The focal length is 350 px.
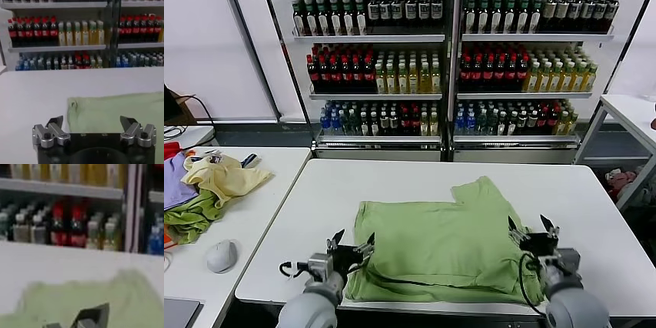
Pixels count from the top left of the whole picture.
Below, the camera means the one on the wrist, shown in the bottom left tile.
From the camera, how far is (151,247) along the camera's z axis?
140.4cm

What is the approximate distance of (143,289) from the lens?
48.4 centimetres

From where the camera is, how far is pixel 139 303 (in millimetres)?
450

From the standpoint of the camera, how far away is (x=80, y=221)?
146.9 cm

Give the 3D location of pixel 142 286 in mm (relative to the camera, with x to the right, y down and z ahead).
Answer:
(85, 57, 493)

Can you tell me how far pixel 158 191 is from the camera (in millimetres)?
1320

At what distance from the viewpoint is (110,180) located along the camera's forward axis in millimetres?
1383

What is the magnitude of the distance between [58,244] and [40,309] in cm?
106.8

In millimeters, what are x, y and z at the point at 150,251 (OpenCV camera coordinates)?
(277, 23, 1410)

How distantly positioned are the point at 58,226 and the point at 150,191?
40.2cm

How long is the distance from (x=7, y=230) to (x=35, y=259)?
1009 mm

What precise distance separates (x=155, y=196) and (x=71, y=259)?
826 millimetres

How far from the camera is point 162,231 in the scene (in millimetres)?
1435

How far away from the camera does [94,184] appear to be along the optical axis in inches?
56.02

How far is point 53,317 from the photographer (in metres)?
0.429

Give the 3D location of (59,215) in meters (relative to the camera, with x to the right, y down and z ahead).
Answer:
(-0.081, -0.120, 1.496)
